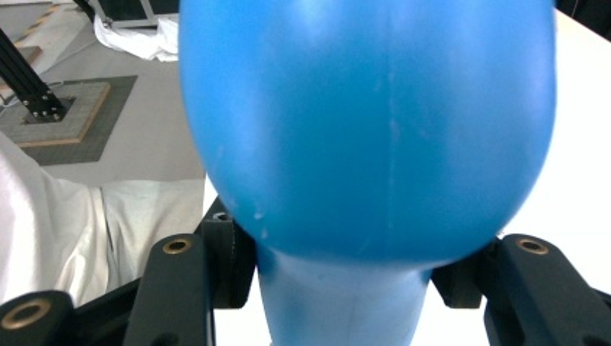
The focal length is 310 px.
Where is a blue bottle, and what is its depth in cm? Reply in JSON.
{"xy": [369, 104], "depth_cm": 4.3}
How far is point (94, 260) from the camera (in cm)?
36.3
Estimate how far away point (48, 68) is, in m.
1.698
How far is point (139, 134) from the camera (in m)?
1.319
